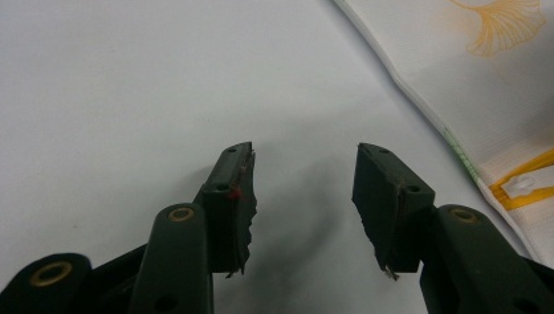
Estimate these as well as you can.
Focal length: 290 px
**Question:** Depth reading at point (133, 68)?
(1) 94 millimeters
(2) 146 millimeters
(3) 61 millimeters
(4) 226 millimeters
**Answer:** (2) 146 millimeters

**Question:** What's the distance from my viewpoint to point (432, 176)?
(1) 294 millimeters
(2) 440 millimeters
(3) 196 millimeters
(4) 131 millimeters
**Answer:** (4) 131 millimeters

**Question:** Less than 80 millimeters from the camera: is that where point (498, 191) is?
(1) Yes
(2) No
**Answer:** (2) No

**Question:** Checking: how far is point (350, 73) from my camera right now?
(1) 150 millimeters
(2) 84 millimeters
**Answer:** (1) 150 millimeters

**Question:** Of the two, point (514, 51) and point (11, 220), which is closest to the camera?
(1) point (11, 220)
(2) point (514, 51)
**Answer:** (1) point (11, 220)

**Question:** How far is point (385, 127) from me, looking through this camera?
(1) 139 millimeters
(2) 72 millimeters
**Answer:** (1) 139 millimeters

